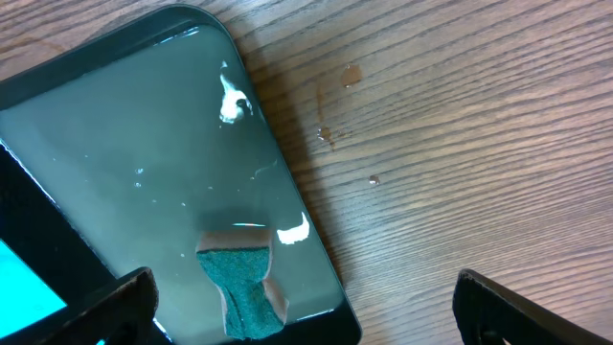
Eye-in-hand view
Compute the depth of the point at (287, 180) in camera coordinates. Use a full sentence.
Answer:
From where the picture was taken, the point at (287, 180) is about 9.0 in away.
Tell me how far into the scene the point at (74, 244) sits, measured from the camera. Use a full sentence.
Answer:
The point at (74, 244) has a depth from the camera of 9.2 in.
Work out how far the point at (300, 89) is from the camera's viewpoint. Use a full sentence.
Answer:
Seen from the camera, the point at (300, 89) lies at a depth of 8.0 in.
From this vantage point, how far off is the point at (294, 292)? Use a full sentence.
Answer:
The distance from the camera to the point at (294, 292) is 10.8 in.
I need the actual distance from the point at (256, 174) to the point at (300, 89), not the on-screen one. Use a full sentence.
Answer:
From the point at (256, 174) to the point at (300, 89) it is 2.7 in.
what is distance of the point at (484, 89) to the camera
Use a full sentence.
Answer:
Relative to the camera, the point at (484, 89) sits at a depth of 8.2 in.
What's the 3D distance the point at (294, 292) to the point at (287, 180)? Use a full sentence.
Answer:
The distance from the point at (294, 292) to the point at (287, 180) is 4.4 in.
